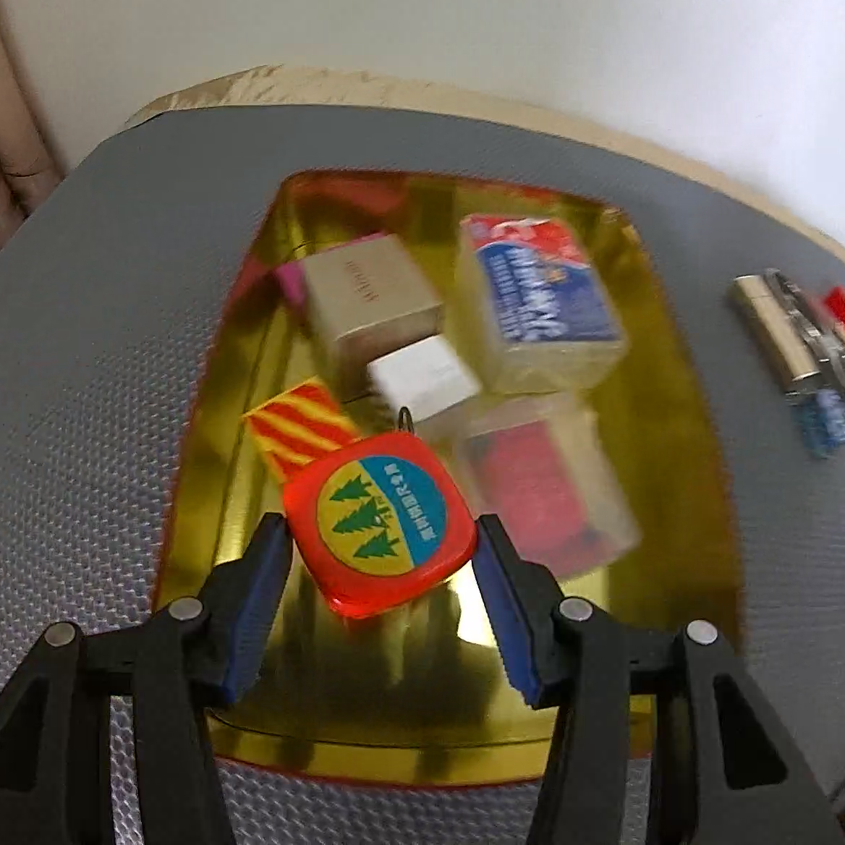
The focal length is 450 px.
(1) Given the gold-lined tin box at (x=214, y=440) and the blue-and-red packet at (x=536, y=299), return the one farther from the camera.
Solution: Looks like the blue-and-red packet.
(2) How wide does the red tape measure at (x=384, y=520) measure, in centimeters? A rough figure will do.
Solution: Something like 4 cm.
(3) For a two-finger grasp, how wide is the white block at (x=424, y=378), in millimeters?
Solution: Just about 32 mm.
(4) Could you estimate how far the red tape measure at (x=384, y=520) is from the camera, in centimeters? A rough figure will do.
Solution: Looks like 11 cm.
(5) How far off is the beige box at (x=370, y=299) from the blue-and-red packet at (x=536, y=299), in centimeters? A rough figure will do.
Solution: Around 7 cm.
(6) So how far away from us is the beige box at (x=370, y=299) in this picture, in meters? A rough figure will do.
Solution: I'd estimate 0.17 m.
